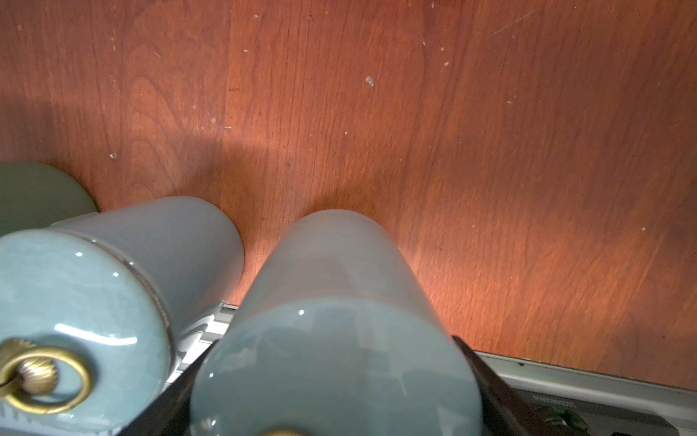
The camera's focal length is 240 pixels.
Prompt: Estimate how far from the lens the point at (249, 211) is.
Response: 16.5 centimetres

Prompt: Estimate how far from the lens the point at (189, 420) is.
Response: 6.7 centimetres

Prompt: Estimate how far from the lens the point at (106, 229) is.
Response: 9.5 centimetres

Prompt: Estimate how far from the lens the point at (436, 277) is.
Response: 17.3 centimetres

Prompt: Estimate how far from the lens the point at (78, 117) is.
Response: 15.3 centimetres

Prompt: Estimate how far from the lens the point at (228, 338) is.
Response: 6.0 centimetres

